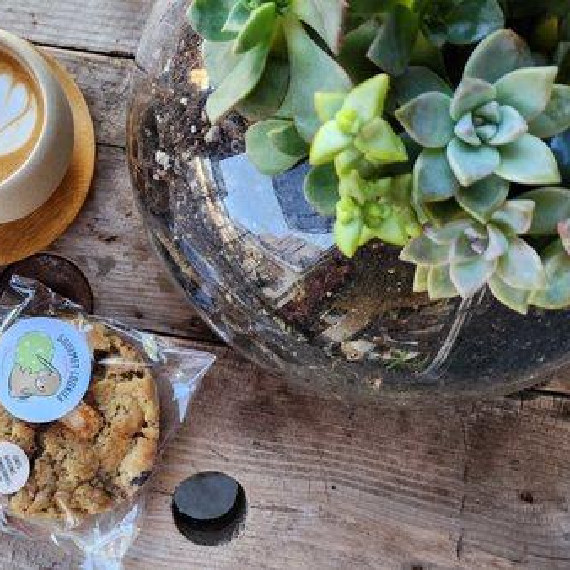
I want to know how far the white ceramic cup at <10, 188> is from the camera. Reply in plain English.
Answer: Roughly 88.2 centimetres.
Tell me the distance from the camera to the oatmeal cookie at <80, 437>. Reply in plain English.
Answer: It's roughly 94.0 centimetres from the lens.
